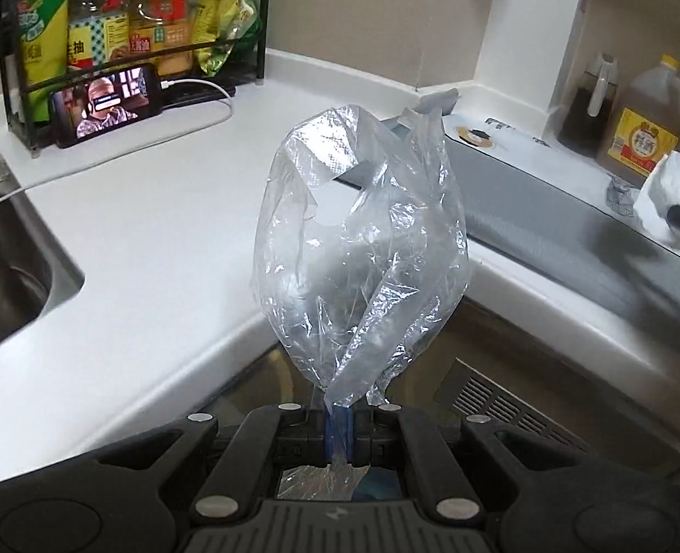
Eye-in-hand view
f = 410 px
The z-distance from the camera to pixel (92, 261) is 28.2 cm.
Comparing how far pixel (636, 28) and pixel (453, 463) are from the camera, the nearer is pixel (453, 463).
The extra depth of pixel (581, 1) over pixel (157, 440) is 42.8 cm.
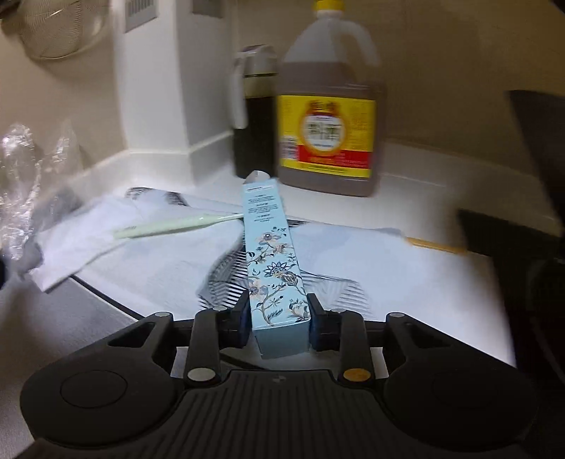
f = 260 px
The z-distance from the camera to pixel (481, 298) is 14.6 cm.
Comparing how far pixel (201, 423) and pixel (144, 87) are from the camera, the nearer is pixel (201, 423).
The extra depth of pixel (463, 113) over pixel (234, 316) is 20.1 cm.
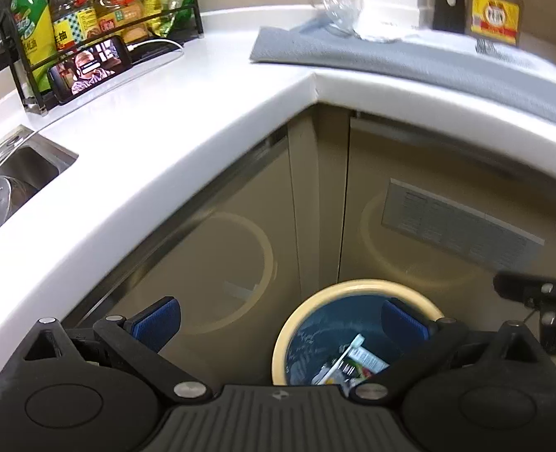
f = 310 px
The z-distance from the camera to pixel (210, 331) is 35.5 cm.
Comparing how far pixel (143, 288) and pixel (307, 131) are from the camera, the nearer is pixel (143, 288).
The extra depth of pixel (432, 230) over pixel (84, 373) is 33.9 cm.
